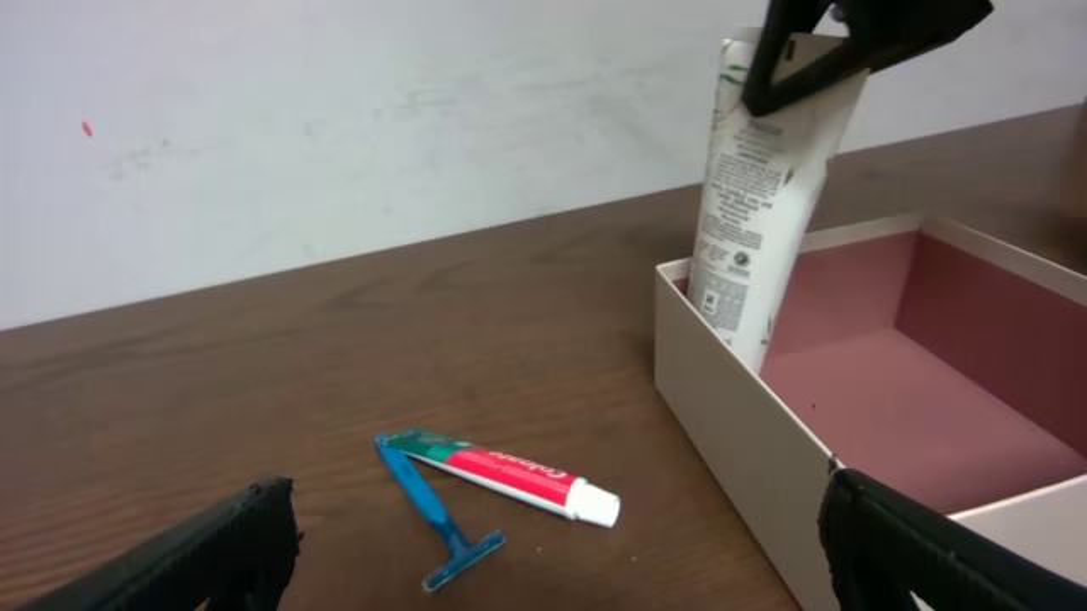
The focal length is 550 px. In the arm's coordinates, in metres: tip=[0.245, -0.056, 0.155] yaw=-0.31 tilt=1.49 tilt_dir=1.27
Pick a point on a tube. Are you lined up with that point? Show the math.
Tube: at (537, 484)
Where the gripper would land if lowered straight down: below the picture
Gap right in the picture ≈ -0.016 m
Gap up in the picture ≈ 0.136 m
Picture right, in the arm's axes = (cos(yaw), sin(yaw)) = (cos(-0.31), sin(-0.31)) = (0.952, -0.305)
Picture up, in the arm's axes = (-sin(yaw), cos(yaw)) = (0.305, 0.952)
Move = gap right × picture right + gap up × picture up = -0.016 × (0.952, -0.305) + 0.136 × (0.305, 0.952) = (0.026, 0.134) m
Goal = tip + move = (0.245, -0.056) + (0.026, 0.134) = (0.271, 0.078) m
Distance to move = √(0.026² + 0.134²) = 0.136 m
Lined up (within 0.02 m)? 0.136 ≥ 0.02, so no
